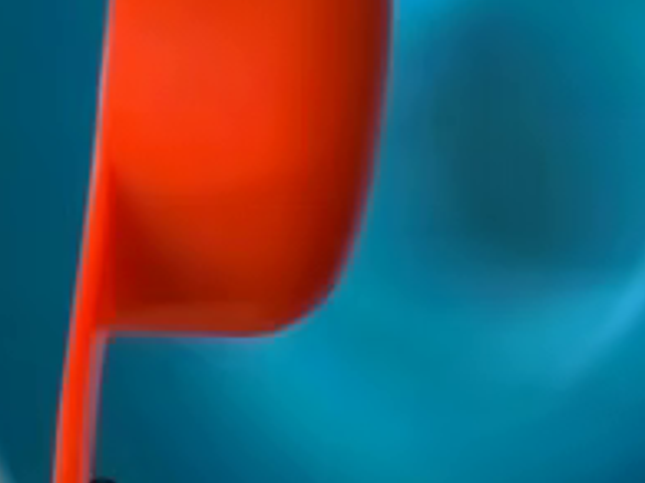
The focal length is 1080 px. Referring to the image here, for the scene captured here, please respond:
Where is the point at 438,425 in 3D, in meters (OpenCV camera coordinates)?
(0.021, 0.036, 0.218)

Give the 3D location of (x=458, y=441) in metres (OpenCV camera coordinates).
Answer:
(0.025, 0.038, 0.214)

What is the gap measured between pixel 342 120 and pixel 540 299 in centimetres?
10.4

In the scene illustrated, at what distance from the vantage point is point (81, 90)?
0.778ft

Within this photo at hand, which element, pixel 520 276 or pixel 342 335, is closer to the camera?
pixel 520 276

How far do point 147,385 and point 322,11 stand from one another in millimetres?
135

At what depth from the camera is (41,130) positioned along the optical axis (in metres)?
0.232

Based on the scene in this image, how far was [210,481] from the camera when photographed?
0.712 ft

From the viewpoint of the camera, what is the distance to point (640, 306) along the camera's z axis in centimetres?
19.7

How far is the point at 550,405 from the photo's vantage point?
0.205m

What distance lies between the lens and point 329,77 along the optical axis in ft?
0.370

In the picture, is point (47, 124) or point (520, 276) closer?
point (520, 276)

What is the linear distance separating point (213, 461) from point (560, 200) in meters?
0.085

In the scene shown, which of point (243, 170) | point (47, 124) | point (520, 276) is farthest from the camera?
point (47, 124)

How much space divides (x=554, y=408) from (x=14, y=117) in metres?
0.124

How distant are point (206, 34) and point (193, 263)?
0.94 inches

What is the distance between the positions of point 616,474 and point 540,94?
7.0cm

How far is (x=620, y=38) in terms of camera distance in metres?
0.198

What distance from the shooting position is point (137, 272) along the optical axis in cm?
11.3

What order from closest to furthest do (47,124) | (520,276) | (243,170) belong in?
(243,170) < (520,276) < (47,124)

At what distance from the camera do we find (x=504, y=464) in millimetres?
204

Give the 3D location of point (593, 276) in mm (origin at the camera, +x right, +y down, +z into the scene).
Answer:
(46, 6, 203)
